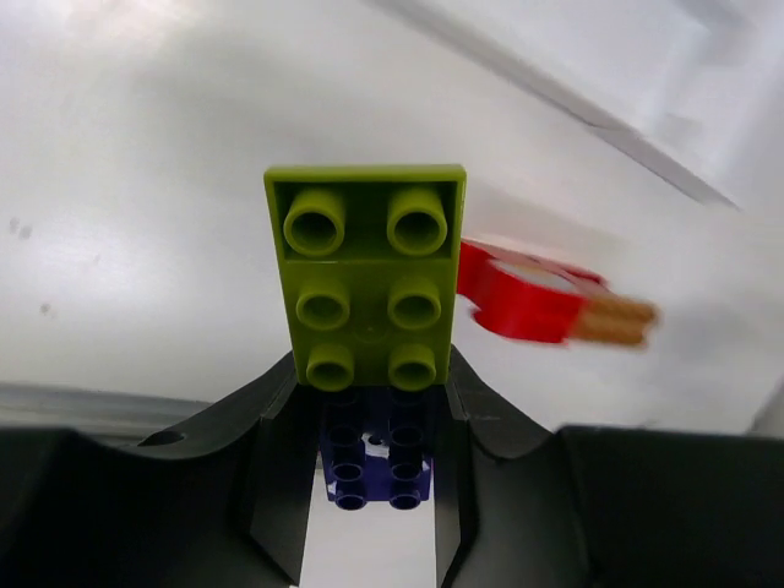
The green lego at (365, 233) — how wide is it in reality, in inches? 1.3 in
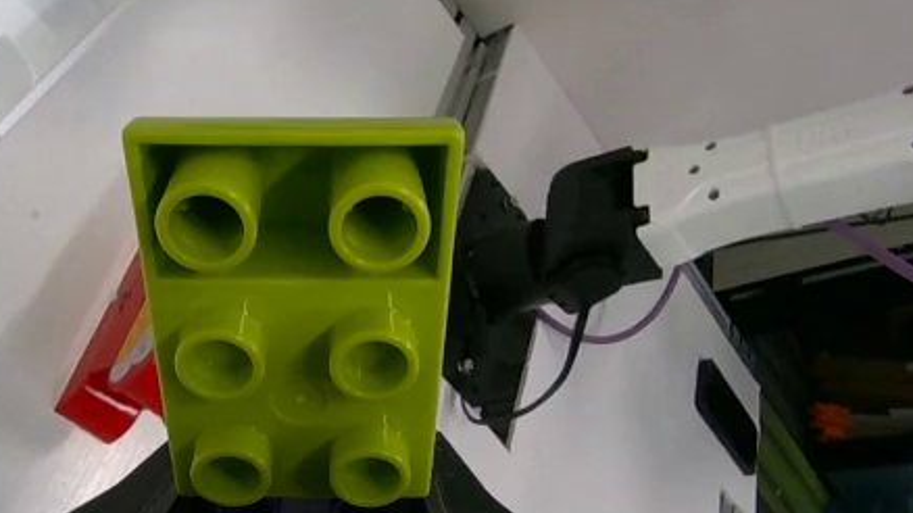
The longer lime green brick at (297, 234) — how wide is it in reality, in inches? 1.2 in
